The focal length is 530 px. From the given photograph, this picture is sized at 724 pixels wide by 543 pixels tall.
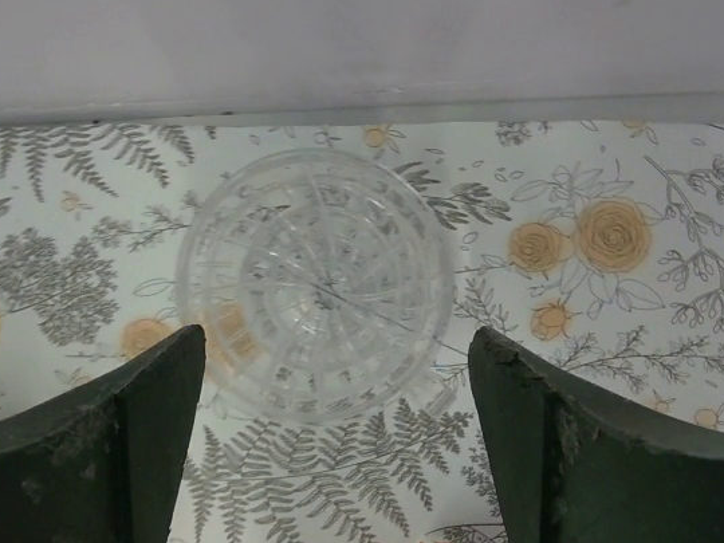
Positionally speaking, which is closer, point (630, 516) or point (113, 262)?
point (630, 516)

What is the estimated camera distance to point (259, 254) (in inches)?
11.17

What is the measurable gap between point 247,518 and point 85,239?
176mm

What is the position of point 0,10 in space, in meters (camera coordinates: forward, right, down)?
(0.223, -0.158, -0.114)

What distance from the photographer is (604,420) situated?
8.2cm

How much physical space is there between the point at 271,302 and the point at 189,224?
63 millimetres

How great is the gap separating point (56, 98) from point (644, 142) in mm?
316

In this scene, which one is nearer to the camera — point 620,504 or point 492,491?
point 620,504

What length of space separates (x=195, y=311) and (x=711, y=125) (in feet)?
0.968

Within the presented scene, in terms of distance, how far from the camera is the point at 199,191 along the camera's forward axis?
0.287 m

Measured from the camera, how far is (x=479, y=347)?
0.140 meters

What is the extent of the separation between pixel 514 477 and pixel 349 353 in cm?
17.0

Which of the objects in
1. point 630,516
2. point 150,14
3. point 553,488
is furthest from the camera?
point 150,14

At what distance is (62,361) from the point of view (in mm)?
280

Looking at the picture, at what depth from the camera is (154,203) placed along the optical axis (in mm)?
287

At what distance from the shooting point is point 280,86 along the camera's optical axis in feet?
0.885

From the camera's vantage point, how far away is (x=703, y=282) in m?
0.279

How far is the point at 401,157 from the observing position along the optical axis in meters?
0.287

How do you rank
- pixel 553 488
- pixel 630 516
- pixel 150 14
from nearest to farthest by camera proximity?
pixel 630 516, pixel 553 488, pixel 150 14

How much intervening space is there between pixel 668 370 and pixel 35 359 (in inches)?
13.34

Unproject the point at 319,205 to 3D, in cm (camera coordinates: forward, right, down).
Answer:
(28.5, -2.3, -3.6)

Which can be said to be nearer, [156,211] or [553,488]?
[553,488]

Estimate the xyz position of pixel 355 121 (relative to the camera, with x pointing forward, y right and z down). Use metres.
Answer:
(0.289, -0.004, -0.082)
